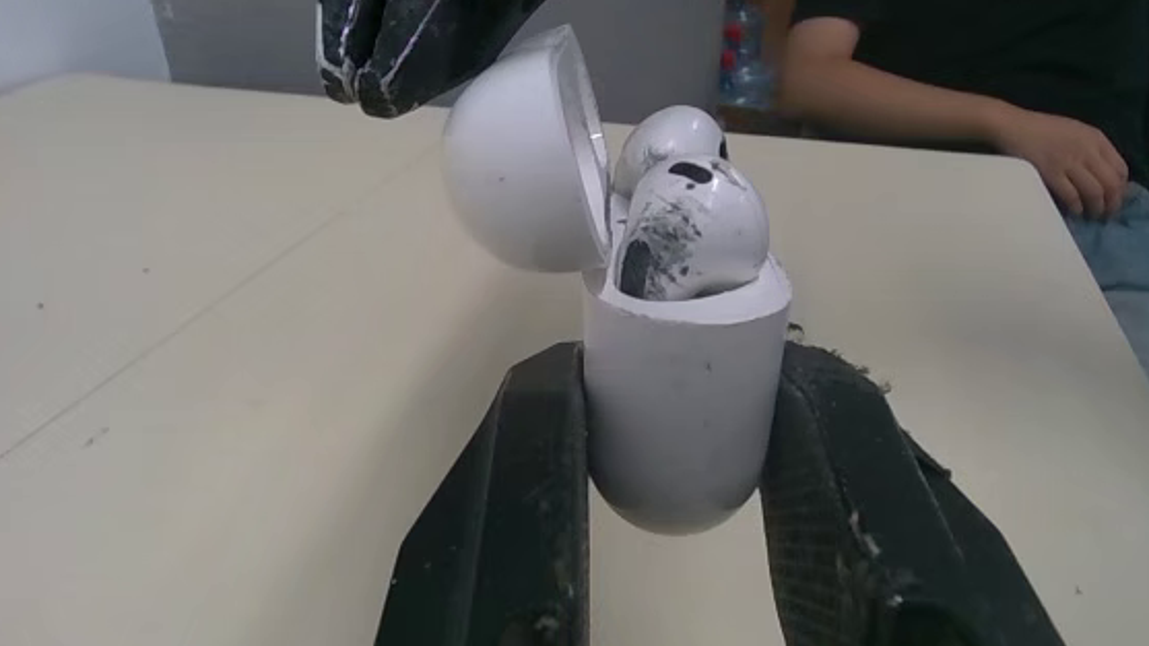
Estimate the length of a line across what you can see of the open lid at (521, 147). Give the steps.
Actual span: about 2.0 cm
Opposite edges: (502, 57), (548, 271)
Apparent span = sqrt((548 - 502)^2 + (271 - 57)^2) = 219 px
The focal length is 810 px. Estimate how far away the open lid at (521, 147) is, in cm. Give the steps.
Distance from the camera = focal length * actual span / apparent span = 810 * 2.0 / 219 = 7.4 cm
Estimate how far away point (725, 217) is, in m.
0.075
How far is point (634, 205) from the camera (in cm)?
7.9
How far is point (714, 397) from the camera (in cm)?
7.5
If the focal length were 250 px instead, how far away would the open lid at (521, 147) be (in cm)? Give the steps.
Distance from the camera = focal length * actual span / apparent span = 250 * 2.0 / 219 = 2.3 cm
